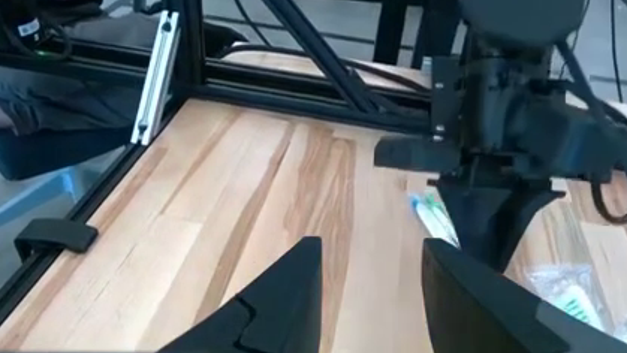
**Question:** Which is nearer to us in this shot, point (12, 202) or point (581, 259)? Answer in JSON.
**Answer:** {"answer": "point (581, 259)"}

**Question:** How far is point (250, 175) from me, looking through this camera in millimeters? Answer in JSON.
**Answer:** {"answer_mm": 496}

**Question:** What's the as-the-crow-flies distance from point (250, 175) to point (338, 238) in millimeters? Answer in JSON.
**Answer:** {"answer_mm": 119}

**Question:** From this vantage point, how far off is point (338, 238) in millimeters? Answer in JSON.
**Answer:** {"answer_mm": 437}

**Question:** Which is closer to the camera if you compare point (615, 71) and point (353, 334)? Answer in JSON.
**Answer:** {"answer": "point (353, 334)"}

**Question:** What's the distance to point (59, 340) from the camera position in millimeters? Answer in JSON.
**Answer:** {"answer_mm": 340}

**Question:** So how far is point (12, 202) from point (353, 334) in millimeters? Answer in JSON.
**Answer:** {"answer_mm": 1385}

